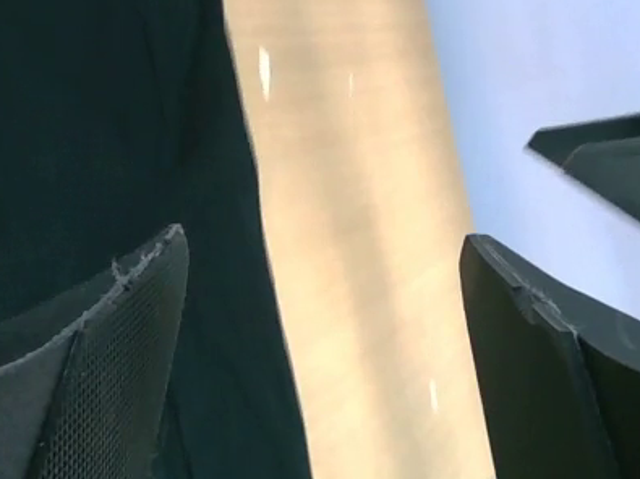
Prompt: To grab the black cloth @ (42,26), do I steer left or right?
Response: Easy: left.

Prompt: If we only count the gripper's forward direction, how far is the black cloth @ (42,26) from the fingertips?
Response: Around 223 mm to go.

